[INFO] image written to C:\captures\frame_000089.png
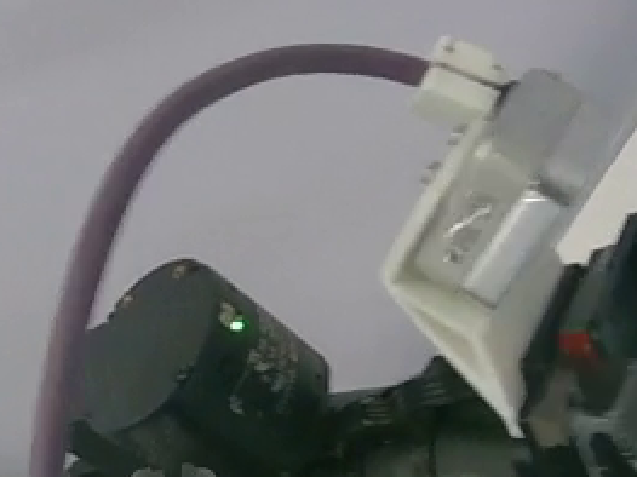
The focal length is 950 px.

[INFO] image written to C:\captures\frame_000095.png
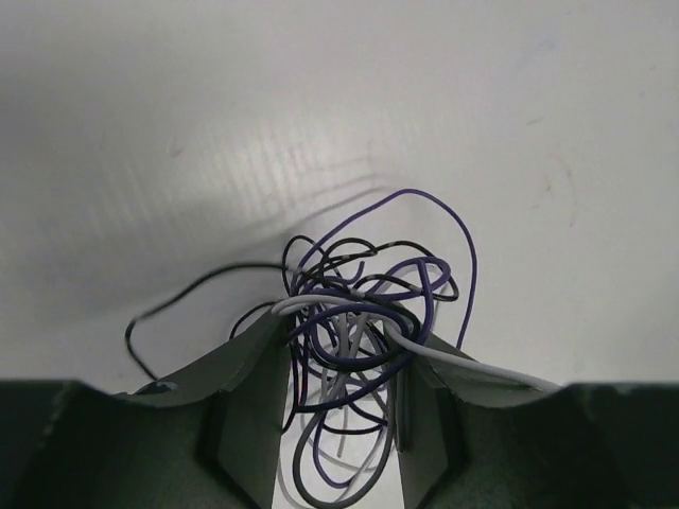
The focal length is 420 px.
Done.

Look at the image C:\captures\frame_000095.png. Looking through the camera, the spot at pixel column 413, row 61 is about 17.3 cm away.
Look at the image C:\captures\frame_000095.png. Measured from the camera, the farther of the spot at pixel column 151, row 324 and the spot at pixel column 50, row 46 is the spot at pixel column 151, row 324.
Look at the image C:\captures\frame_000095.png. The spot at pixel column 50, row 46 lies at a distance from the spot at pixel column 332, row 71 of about 9.2 cm.
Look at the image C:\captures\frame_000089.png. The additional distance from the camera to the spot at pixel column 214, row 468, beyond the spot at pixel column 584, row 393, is 3.4 cm.
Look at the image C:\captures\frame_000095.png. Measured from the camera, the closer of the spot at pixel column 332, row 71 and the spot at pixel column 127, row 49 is the spot at pixel column 127, row 49.
